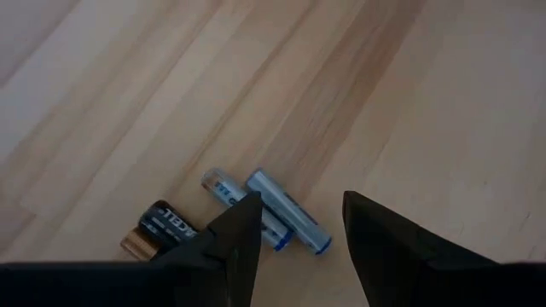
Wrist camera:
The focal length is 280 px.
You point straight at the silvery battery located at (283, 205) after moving 0.7 cm to the left and 0.3 cm down.
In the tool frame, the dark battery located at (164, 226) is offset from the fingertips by 5.2 cm to the left, 0.6 cm down and 0.7 cm back.
